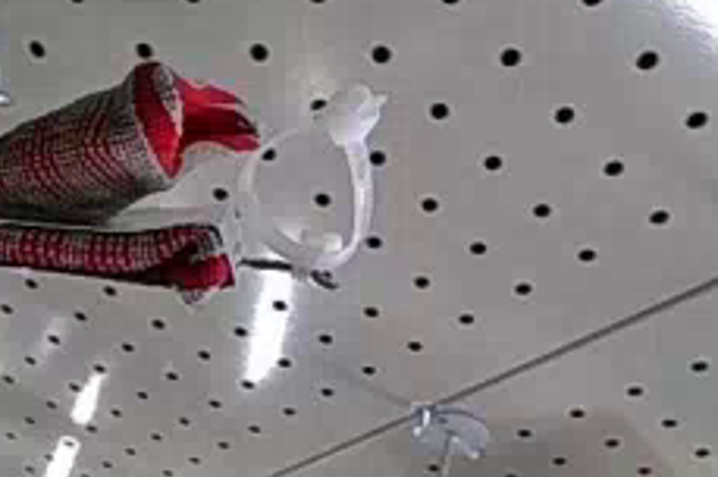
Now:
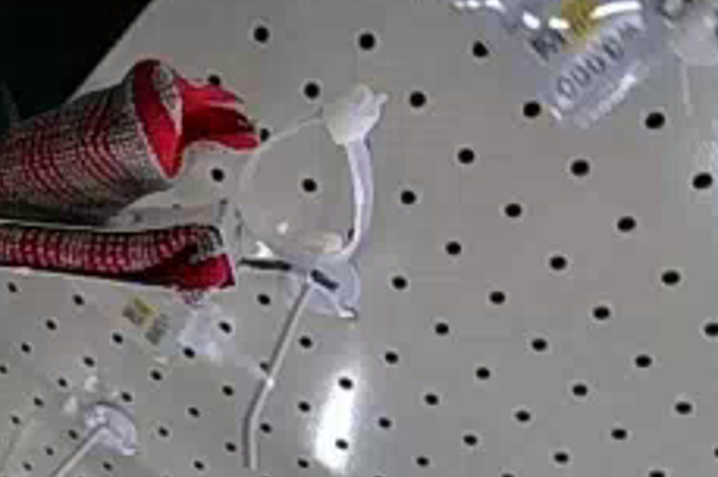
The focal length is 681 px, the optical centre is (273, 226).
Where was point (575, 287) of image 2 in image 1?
[221, 23]
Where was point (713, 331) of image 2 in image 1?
[383, 57]
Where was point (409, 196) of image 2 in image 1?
out of view
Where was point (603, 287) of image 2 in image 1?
[250, 18]
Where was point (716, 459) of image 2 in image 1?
[426, 214]
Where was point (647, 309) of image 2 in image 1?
[305, 39]
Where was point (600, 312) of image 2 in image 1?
[258, 52]
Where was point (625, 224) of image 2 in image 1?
out of view
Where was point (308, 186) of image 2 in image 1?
out of view
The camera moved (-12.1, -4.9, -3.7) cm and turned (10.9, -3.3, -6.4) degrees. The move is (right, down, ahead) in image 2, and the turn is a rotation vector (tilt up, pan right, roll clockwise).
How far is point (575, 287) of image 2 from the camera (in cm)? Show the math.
Match in image 1: (221, 23)
Lens distortion: small
Without the rotation = (221, 23) rotated by (-10.9, 3.3, 6.4) degrees = (277, 156)
Disparity in x = 277 - 575 = -298 px
Pixels from centre = 277 - 273 = 4 px
Depth = (focal length * move right - pixels from centre * move ahead) / disparity = (681 * (-12.1) - 4 * (-3.7)) / (-298) = (-8240.1 - (-14.8)) / (-298) = -8225.3 / (-298) = 27.6 cm
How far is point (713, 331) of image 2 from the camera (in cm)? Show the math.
Match in image 1: (383, 57)
Lens distortion: small
Without the rotation = (383, 57) rotated by (-10.9, 3.3, 6.4) degrees = (431, 204)
Disparity in x = 431 - 713 = -282 px
Pixels from centre = 431 - 273 = 158 px
Depth = (focal length * move right - pixels from centre * move ahead) / disparity = (681 * (-12.1) - 158 * (-3.7)) / (-282) = (-8240.1 - (-584.6)) / (-282) = -7655.5 / (-282) = 27.1 cm
